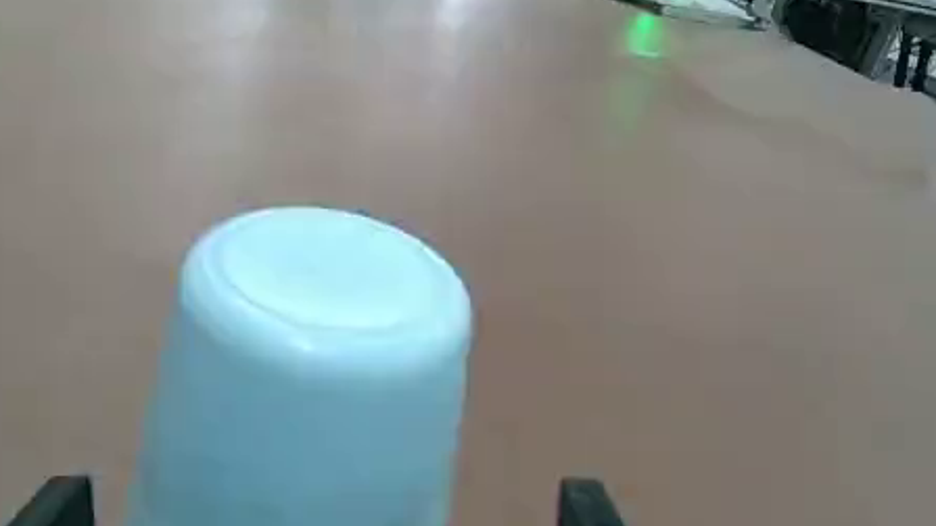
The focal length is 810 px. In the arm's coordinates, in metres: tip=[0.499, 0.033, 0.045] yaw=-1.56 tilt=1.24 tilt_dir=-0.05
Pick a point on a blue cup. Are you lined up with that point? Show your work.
Blue cup: at (297, 456)
Where the gripper would land, going straight down: (330, 491)
Error right in the image ≈ -0.007 m
Error up in the image ≈ -0.009 m (measured in the arm's xy plane; from this camera angle, the point appears above the landing spot)
Image right, in the arm's axes = (cos(yaw), sin(yaw)) = (cos(-1.56), sin(-1.56)) = (0.011, -1.000)
Image up, in the arm's axes = (-sin(yaw), cos(yaw)) = (1.000, 0.011)
Move = error right × image right + error up × image up = -0.007 × (0.011, -1.000) + (-0.009) × (1.000, 0.011) = (-0.009, 0.007) m
Target = tip + move = (0.499, 0.033) + (-0.009, 0.007) = (0.490, 0.040) m
Distance to move = √((-0.009)² + 0.007²) = 0.011 m
Lined up (within 0.02 m)? 0.011 < 0.02, so yes
